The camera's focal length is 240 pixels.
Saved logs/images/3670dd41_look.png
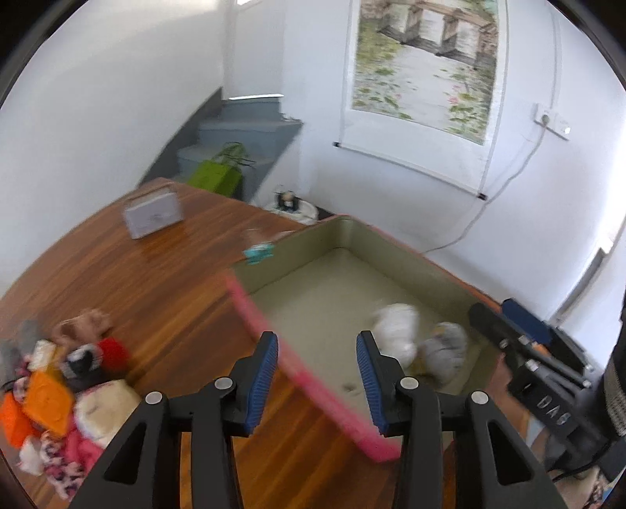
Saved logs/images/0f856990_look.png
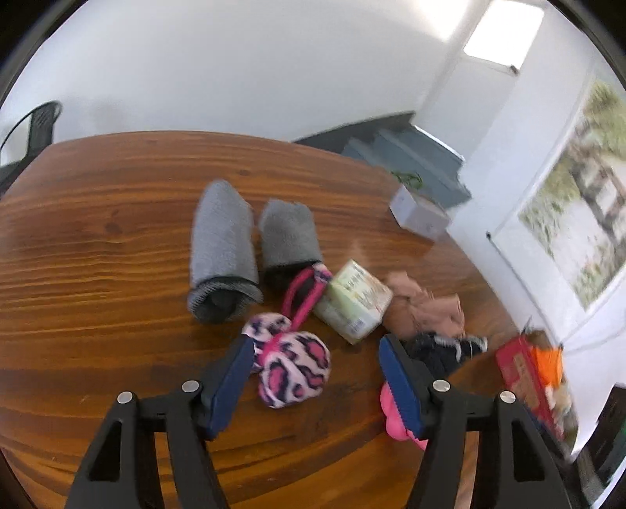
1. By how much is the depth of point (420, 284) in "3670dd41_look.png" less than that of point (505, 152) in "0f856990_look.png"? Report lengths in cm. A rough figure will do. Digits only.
69
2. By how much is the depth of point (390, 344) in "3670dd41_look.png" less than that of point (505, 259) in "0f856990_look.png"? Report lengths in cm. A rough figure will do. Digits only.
83
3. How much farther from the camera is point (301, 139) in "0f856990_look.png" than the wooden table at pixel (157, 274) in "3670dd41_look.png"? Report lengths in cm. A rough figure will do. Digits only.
128
